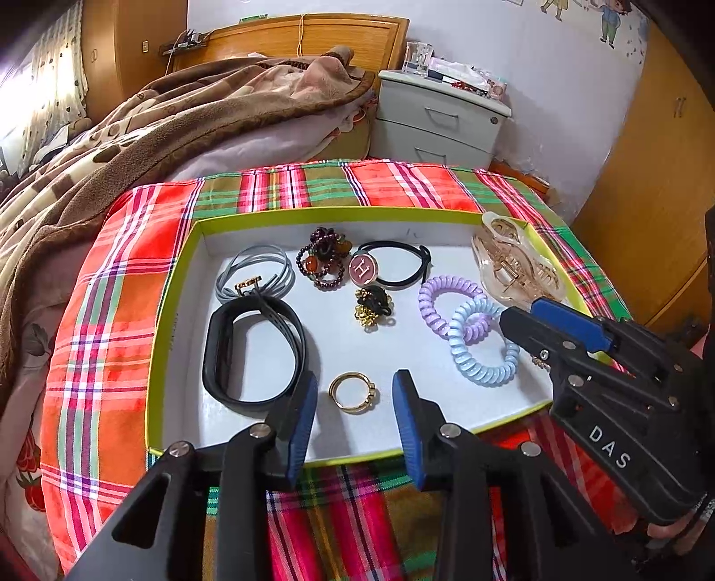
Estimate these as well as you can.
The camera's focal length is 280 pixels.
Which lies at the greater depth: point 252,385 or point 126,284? Point 126,284.
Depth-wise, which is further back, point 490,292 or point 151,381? Point 490,292.
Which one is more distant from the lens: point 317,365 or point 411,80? Point 411,80.
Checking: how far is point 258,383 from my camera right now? 5.3 inches.
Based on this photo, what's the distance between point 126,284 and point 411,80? 32.3 inches.
